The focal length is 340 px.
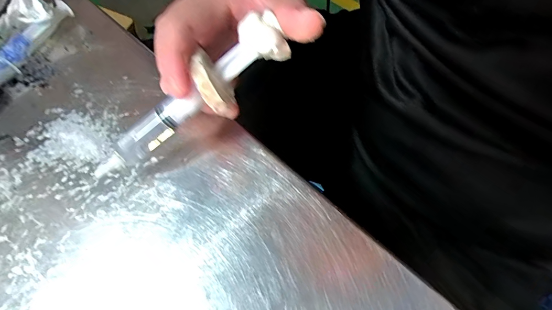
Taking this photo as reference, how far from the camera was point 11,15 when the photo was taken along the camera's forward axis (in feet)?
0.87

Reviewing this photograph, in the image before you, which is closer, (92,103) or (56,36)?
(92,103)

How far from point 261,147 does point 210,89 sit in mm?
131

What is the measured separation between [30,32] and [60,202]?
0.15 meters

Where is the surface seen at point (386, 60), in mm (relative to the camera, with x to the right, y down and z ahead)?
(89, -76, 275)

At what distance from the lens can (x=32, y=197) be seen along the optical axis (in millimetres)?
230

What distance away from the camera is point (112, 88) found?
26.8 centimetres

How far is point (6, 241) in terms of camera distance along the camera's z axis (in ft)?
0.71

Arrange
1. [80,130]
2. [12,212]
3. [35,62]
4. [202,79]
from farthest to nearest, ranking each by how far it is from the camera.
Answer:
[35,62]
[80,130]
[12,212]
[202,79]

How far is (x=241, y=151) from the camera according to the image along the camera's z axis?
288mm

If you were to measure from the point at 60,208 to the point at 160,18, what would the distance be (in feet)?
0.48

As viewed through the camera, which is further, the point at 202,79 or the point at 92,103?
the point at 92,103

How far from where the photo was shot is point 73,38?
29.5 centimetres

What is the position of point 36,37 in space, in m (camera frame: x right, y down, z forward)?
(-0.198, -0.097, 0.279)

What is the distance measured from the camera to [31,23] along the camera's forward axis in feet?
0.90

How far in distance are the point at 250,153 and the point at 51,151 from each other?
5.86 inches

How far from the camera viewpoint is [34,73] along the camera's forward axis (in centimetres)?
27.2

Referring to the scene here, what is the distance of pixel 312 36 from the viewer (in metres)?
0.17

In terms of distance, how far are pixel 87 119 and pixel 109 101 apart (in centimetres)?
2.1

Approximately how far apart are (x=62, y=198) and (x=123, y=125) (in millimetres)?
65

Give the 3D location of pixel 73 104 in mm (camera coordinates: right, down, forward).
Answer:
(-157, -39, 262)

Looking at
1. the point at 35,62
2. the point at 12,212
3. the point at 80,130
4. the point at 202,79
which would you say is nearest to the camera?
the point at 202,79

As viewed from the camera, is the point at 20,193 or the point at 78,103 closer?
the point at 20,193
